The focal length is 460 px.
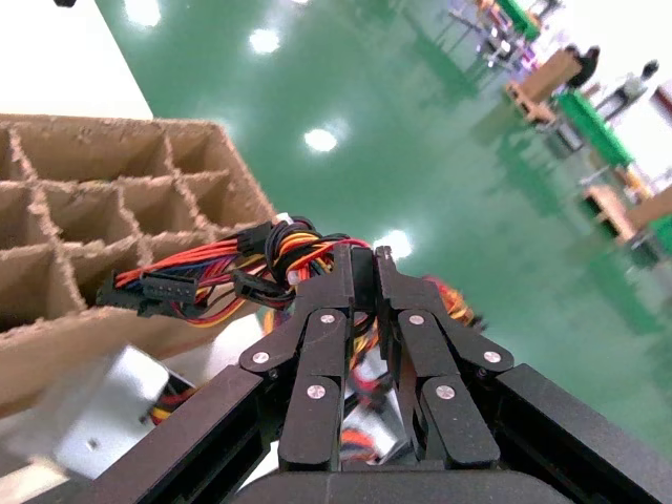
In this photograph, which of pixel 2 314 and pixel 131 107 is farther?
pixel 131 107

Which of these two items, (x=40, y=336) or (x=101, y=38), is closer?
(x=40, y=336)

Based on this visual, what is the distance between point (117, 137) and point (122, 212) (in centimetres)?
12.1

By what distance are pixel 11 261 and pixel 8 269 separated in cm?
1.2

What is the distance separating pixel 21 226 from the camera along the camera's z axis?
1.640 ft

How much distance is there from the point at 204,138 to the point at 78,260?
28.1 cm

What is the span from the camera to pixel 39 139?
1.753ft

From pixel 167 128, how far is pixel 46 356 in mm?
337

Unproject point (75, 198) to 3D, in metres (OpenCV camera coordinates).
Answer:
(-0.301, -0.061, 0.523)

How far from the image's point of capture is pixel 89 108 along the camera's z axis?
838 millimetres

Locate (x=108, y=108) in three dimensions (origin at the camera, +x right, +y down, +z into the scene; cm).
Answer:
(-43.3, -27.3, 86.7)

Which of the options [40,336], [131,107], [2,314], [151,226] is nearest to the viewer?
[40,336]

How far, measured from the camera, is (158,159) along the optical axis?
640 mm

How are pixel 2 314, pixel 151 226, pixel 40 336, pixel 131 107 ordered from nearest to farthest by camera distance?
pixel 40 336, pixel 2 314, pixel 151 226, pixel 131 107

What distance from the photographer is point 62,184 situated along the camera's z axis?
0.505 m

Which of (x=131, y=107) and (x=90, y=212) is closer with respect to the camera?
(x=90, y=212)

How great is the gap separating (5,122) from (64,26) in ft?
1.788

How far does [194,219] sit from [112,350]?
0.619 ft

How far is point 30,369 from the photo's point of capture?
452 millimetres

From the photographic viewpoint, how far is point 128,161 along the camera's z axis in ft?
2.082

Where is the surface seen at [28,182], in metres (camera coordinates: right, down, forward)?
(-0.324, -0.074, 0.478)

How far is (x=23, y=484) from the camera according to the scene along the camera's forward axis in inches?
15.02

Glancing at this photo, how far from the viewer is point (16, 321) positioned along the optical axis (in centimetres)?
52.4
